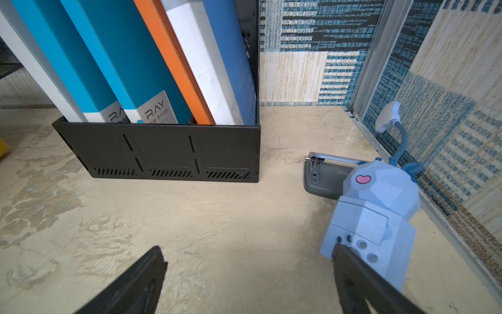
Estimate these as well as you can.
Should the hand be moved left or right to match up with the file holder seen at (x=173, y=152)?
Left
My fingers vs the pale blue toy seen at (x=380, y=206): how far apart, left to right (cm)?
10.9cm right
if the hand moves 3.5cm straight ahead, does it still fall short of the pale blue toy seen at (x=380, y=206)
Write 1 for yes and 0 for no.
1
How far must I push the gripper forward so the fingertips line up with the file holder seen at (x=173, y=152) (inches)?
5.7in
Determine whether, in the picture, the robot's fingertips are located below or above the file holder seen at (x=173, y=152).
Below
